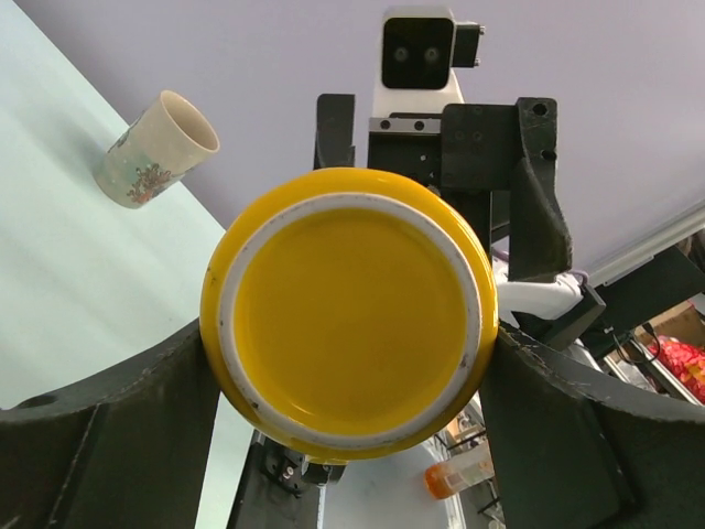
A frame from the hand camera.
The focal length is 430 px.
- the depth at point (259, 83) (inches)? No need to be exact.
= 27
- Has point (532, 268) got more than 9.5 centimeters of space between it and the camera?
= Yes
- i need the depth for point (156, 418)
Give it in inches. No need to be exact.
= 4
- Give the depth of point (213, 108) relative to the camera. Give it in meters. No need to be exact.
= 0.71
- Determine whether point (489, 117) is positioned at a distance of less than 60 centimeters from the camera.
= Yes
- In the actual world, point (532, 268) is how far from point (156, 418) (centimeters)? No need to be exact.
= 15
